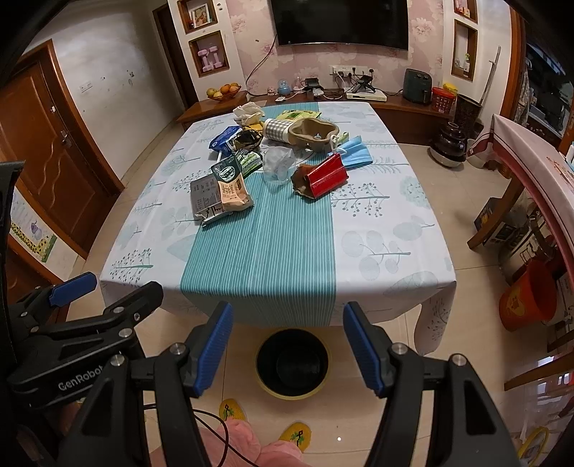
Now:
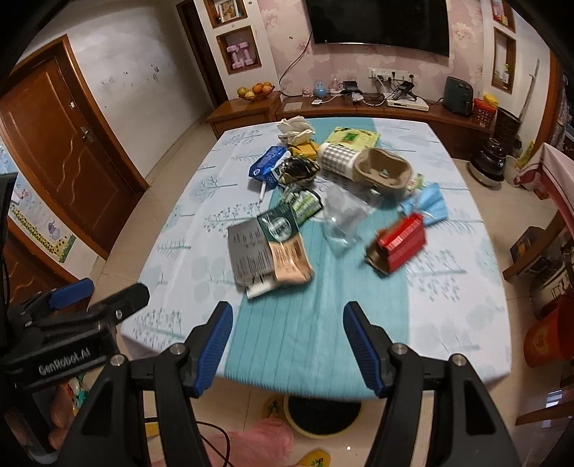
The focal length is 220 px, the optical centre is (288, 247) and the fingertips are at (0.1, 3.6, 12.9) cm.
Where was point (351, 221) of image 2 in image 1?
[284, 167]
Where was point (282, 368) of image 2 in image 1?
[226, 274]
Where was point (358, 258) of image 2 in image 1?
[289, 192]
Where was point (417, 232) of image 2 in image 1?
[337, 167]
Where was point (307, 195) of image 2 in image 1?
[251, 154]
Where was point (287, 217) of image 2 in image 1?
[232, 165]
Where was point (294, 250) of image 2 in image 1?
[237, 185]
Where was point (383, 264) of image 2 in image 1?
[308, 191]
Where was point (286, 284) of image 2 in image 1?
[230, 210]
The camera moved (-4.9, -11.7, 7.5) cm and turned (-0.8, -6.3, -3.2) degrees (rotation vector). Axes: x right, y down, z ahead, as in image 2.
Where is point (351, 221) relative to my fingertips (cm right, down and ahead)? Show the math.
In image 1: (284, 167)
Lens distortion: too large to triangulate
Depth by eye ≈ 30.8 cm
Right of the camera ≈ 9.2 cm
Down from the camera ≈ -3.8 cm
Offset = (right, down, depth) - fingertips = (9.2, -3.8, 30.8) - (0.1, 3.6, 12.9) = (9.1, -7.4, 17.9) cm
If I closed now, would that point be between the fingertips? no
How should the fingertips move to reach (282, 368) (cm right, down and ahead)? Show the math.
In image 1: (226, 274)
Lens distortion: too large to triangulate
Depth by eye ≈ 23.7 cm
Right of the camera ≈ -0.6 cm
Down from the camera ≈ 14.6 cm
Offset = (right, down, depth) - fingertips = (-0.6, 14.6, 23.7) - (0.1, 3.6, 12.9) = (-0.7, 11.0, 10.8) cm
If I closed now, would that point be between the fingertips? no
